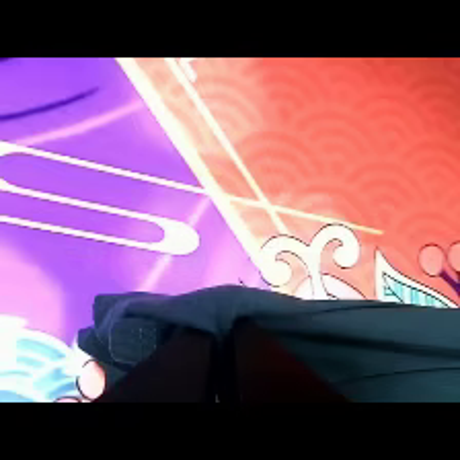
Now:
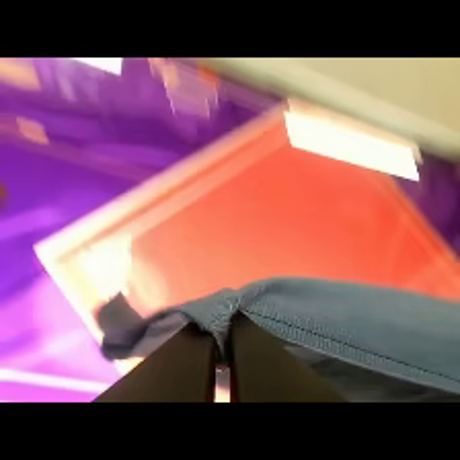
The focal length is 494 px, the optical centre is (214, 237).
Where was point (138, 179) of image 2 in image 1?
out of view
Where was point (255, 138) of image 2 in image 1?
out of view
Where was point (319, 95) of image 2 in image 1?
out of view
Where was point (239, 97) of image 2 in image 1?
out of view
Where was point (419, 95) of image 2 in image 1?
out of view
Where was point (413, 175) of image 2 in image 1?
out of view
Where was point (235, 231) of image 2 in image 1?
out of view
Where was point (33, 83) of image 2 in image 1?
out of view
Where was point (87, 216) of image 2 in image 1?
out of view
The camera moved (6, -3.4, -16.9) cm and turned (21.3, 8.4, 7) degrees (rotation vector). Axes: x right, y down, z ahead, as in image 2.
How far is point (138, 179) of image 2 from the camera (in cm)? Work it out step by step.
Match in image 1: out of view, so can't triangulate
Estimated depth ≈ 65.9 cm
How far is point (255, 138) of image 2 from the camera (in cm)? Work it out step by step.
Match in image 1: out of view, so can't triangulate
Estimated depth ≈ 75.6 cm
